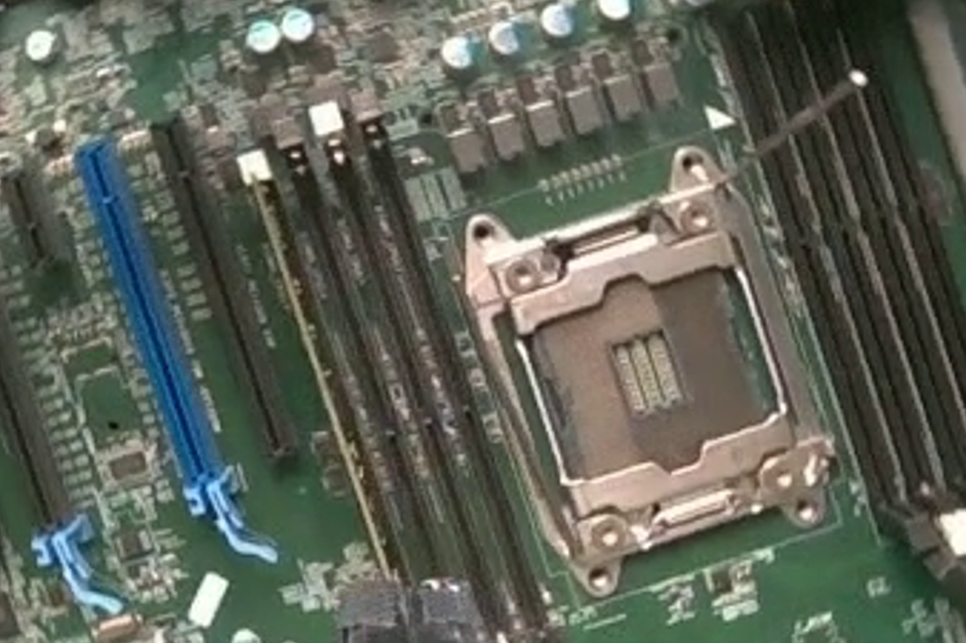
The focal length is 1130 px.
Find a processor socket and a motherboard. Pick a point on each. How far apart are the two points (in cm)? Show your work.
Processor socket: at (635, 338), depth ≈ 29.0 cm
Motherboard: at (478, 218), depth ≈ 29.1 cm
Difference in the image plane ≈ 5.1 cm
Depth difference = 29.1 - 29.0 = 0.1 cm
Total distance = √(difference in the image plane² + depth difference²) = √(5.1² + 0.1²) = 5.1 cm
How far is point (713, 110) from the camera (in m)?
0.291
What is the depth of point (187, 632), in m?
0.297
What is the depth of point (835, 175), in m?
0.286
